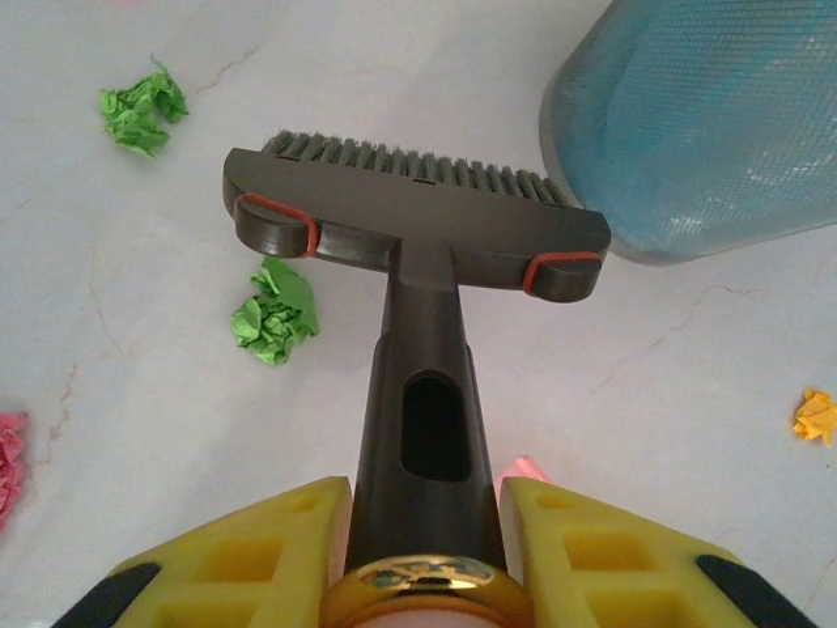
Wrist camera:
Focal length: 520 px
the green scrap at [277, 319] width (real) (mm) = 44
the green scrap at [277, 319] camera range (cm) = 32.1
